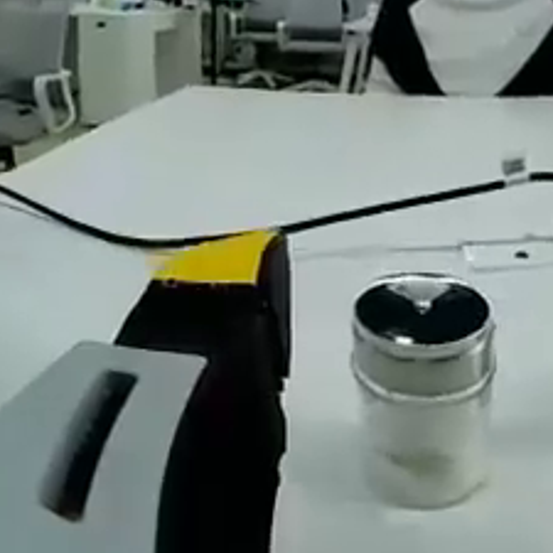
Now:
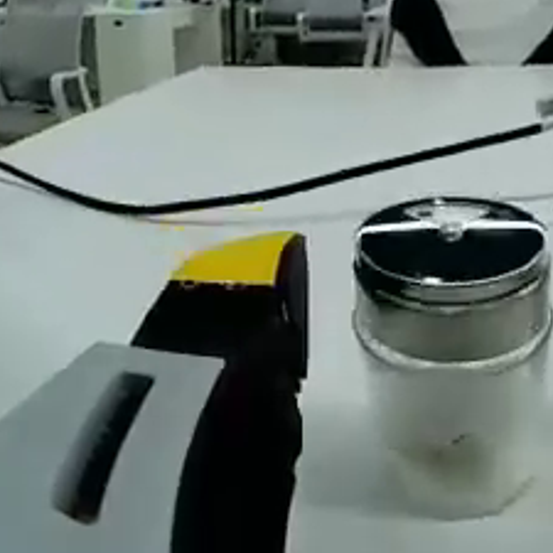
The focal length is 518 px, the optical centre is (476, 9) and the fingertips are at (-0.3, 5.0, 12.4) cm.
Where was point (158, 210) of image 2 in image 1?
[164, 244]
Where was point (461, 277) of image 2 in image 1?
[427, 342]
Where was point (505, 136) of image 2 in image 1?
[471, 190]
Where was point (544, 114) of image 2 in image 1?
[507, 172]
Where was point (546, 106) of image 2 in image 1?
[510, 165]
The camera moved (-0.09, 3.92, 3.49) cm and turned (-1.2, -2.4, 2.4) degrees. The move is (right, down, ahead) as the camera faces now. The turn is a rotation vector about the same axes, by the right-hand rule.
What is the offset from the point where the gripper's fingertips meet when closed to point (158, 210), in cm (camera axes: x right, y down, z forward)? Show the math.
Match in image 1: (164, 244)
Lens distortion: too large to triangulate
Depth by eye ≈ 25.5 cm
Right of the camera ≈ -19.4 cm
Down from the camera ≈ 12.3 cm
Offset = (right, down, depth) - fingertips = (-19.4, 12.3, 25.5) - (-0.3, 5.0, 12.4) = (-19.1, 7.3, 13.1) cm
Between the fingers? no
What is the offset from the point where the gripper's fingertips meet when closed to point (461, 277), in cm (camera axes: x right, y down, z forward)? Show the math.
Match in image 1: (427, 342)
Lens distortion: too large to triangulate
Depth by eye ≈ 9.0 cm
Right of the camera ≈ -0.3 cm
Down from the camera ≈ 5.2 cm
Offset = (right, down, depth) - fingertips = (-0.3, 5.2, 9.0) - (-0.3, 5.0, 12.4) = (0.0, 0.2, -3.4) cm
Between the fingers? maybe
